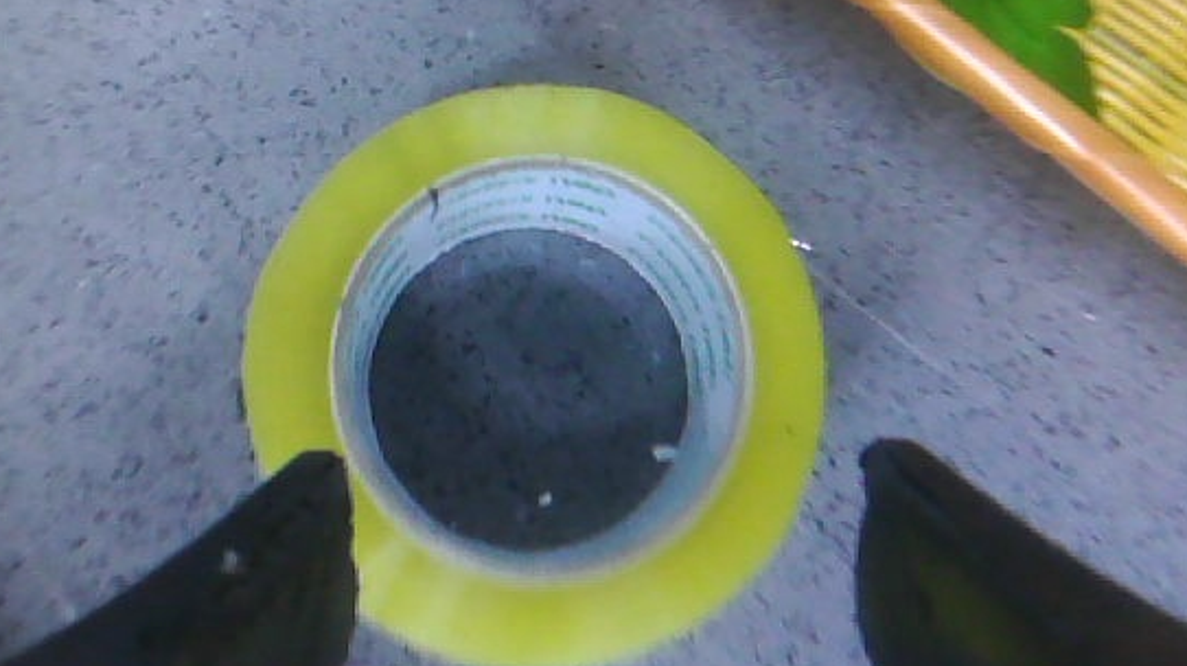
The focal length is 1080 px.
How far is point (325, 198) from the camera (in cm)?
21.1
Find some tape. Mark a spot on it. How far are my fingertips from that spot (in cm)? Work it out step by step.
Where the fingertips would meet: at (602, 574), depth ≈ 11.6 cm
Tape: at (592, 167), depth ≈ 21.8 cm
Forward = object depth - fingertip depth = 21.8 - 11.6 = 10.2 cm
Right of the fingertips ≈ -0.2 cm
Down from the fingertips ≈ -5.3 cm
Distance = √(forward² + right² + down²) = √(10.2² + (-0.2)² + (-5.3)²) = 11.5 cm
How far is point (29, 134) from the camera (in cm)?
25.2
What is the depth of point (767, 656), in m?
0.248
